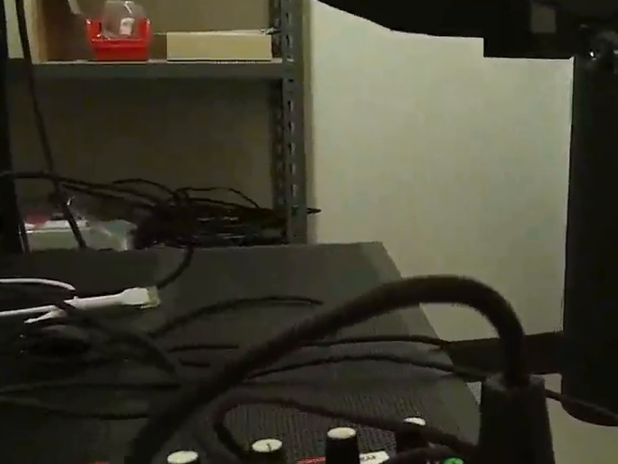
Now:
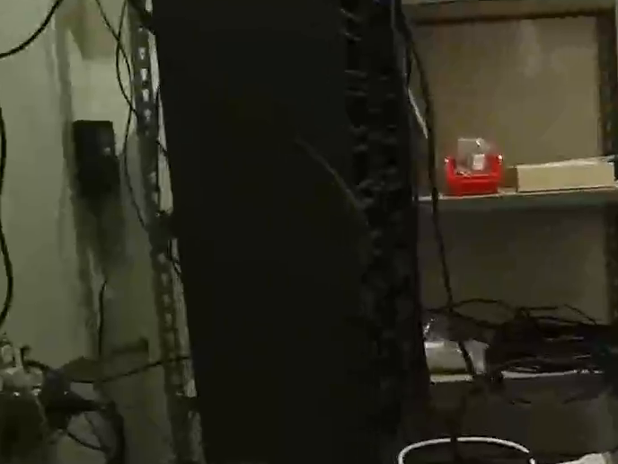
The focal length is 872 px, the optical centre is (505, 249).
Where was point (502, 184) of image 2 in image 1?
[150, 52]
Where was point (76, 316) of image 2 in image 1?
out of view
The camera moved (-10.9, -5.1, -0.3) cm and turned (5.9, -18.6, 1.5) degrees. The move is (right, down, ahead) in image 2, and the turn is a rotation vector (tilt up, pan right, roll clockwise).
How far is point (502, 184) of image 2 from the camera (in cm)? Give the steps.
Match in image 1: (150, 52)
Lens distortion: too large to triangulate
Depth by eye ≈ 165.6 cm
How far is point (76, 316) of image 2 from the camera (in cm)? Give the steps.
Match in image 1: out of view, so can't triangulate
Depth by eye ≈ 174.6 cm
